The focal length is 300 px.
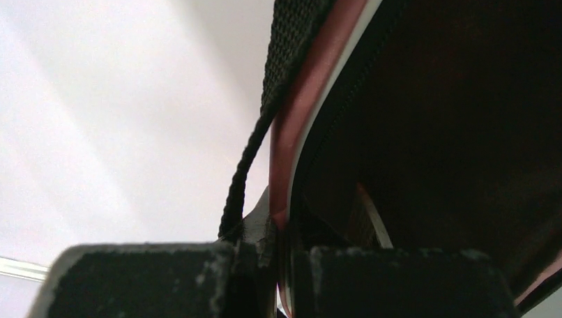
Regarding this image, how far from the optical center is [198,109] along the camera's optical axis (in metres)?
0.437

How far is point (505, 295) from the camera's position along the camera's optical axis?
0.101 ft

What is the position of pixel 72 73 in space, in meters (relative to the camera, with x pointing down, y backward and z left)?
(-0.119, -0.415, 0.289)

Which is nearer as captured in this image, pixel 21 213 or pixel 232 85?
pixel 232 85

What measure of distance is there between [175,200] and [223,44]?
0.328 m

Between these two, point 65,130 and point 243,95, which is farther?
point 65,130

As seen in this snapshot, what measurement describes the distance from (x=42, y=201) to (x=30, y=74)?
301 mm

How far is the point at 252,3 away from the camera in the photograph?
0.337 meters

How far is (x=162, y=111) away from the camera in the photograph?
44.3cm

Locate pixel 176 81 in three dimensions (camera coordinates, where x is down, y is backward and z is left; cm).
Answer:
(-10.6, -40.9, 14.3)

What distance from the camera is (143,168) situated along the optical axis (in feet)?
1.718

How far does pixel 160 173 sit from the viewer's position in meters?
0.530

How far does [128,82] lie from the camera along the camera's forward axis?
0.418 meters

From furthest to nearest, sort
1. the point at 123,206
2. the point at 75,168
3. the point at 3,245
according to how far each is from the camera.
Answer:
the point at 3,245 > the point at 123,206 > the point at 75,168

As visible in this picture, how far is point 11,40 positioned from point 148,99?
0.180 meters

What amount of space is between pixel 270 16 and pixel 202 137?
0.212m

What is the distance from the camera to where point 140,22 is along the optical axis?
36.3 centimetres

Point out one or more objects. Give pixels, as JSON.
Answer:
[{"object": "black strap", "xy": [293, 31]}]
